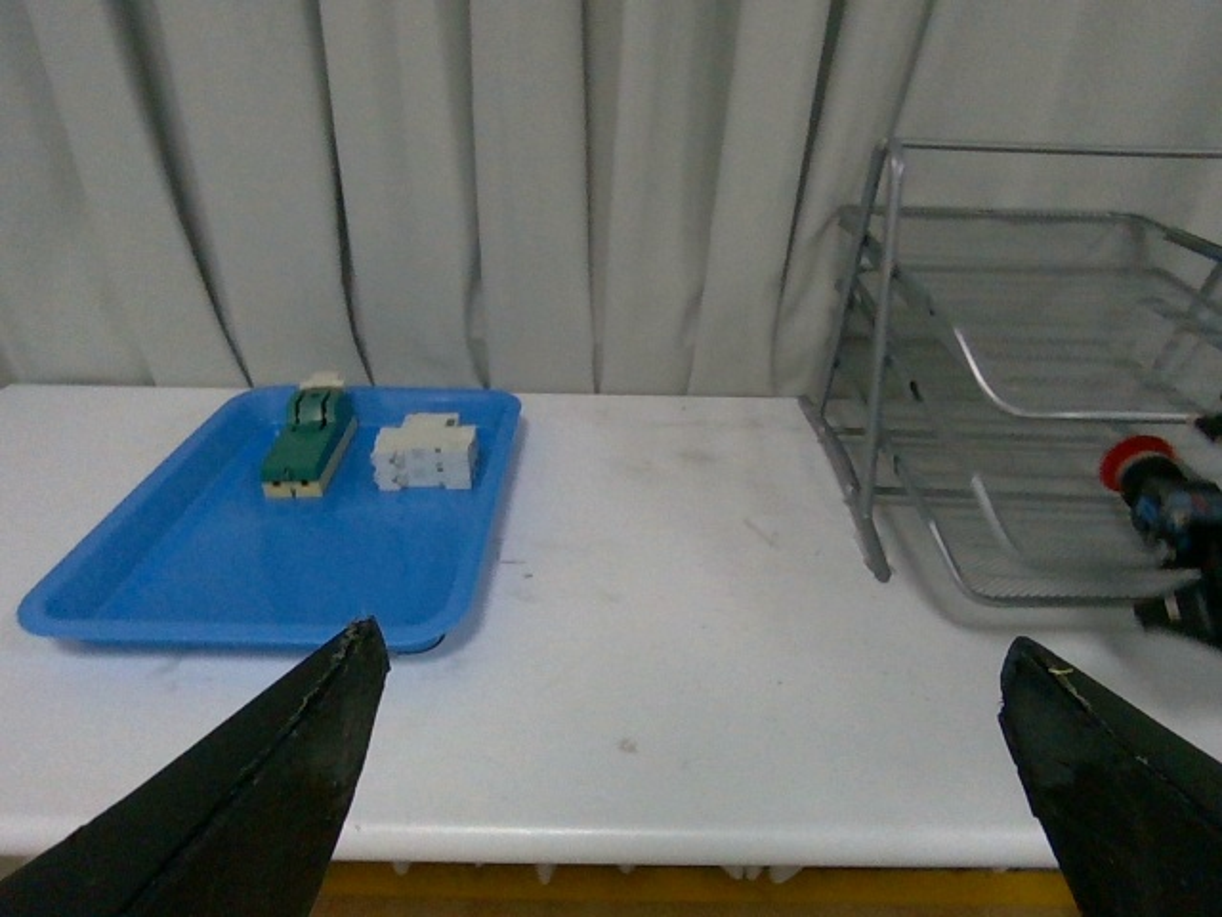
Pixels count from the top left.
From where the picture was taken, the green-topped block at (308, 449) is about 60.3 cm away.
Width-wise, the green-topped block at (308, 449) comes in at 5.1 cm.
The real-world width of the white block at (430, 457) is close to 7.9 cm.
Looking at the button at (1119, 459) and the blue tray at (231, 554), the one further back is the blue tray.
